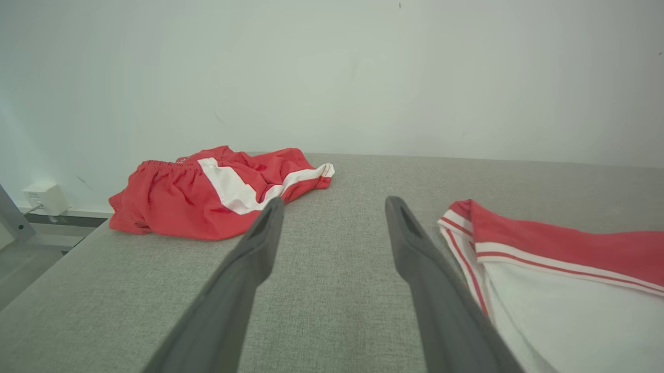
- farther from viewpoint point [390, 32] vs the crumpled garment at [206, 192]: point [390, 32]
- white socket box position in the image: [45, 197]
